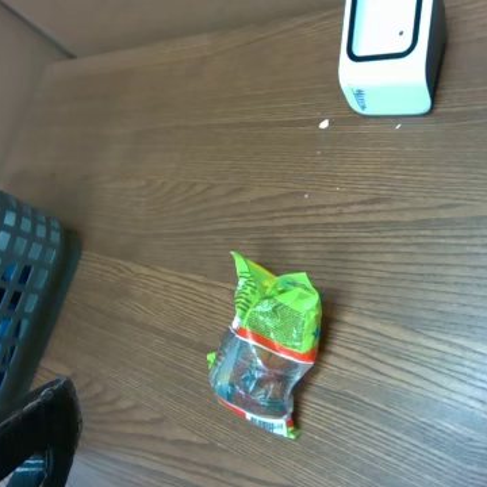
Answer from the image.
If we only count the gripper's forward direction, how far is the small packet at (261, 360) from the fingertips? Roughly 250 mm ahead of the tips.
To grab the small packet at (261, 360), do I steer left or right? Left, no doubt.
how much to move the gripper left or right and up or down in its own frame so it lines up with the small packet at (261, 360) Go 27 mm left and 196 mm down.
